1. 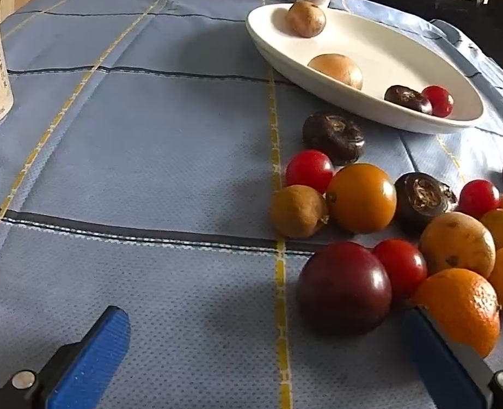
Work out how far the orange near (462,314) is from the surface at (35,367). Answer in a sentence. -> The Euclidean distance from the orange near (462,314) to the surface at (35,367) measures 175 mm.
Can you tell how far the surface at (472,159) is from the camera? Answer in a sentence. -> The surface at (472,159) is at a depth of 261 mm.
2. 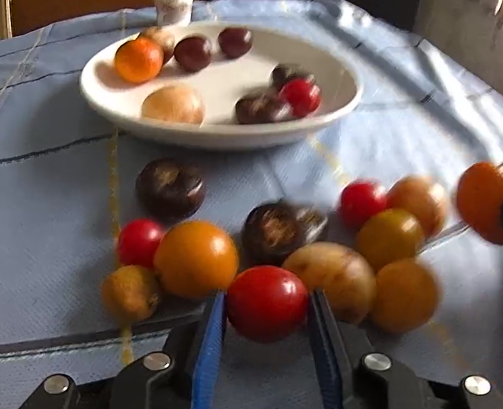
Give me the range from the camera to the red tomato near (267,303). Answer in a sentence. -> In this image, the depth of the red tomato near (267,303) is roughly 112 mm.
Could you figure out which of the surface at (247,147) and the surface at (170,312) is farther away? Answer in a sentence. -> Measured from the camera, the farther of the surface at (247,147) and the surface at (170,312) is the surface at (247,147).
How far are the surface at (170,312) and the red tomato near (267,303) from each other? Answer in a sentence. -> The straight-line distance between the surface at (170,312) and the red tomato near (267,303) is 65 mm.
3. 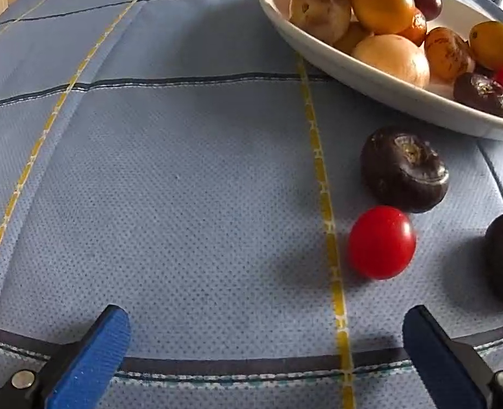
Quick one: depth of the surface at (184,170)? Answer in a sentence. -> Seen from the camera, the surface at (184,170) lies at a depth of 155 mm.
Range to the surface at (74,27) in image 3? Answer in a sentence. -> The estimated depth of the surface at (74,27) in image 3 from the camera is 262 mm.
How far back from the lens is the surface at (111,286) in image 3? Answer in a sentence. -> The surface at (111,286) in image 3 has a depth from the camera of 121 mm.
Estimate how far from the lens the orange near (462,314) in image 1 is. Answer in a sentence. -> From the lens, the orange near (462,314) in image 1 is about 108 mm away.
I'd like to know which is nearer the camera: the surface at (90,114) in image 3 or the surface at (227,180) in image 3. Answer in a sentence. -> Looking at the surface at (90,114) in image 3 and the surface at (227,180) in image 3, the camera sits closer to the surface at (227,180) in image 3.
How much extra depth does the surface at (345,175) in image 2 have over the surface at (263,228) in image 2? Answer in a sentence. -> Relative to the camera, the surface at (345,175) in image 2 is deeper than the surface at (263,228) in image 2 by 66 mm.
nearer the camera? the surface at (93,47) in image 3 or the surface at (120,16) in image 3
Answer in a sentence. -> The surface at (93,47) in image 3 and the surface at (120,16) in image 3 differ in depth, and the closer of them is the surface at (93,47) in image 3.
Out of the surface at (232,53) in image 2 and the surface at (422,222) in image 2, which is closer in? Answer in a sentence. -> The surface at (232,53) in image 2 and the surface at (422,222) in image 2 differ in depth, and the closer of them is the surface at (422,222) in image 2.
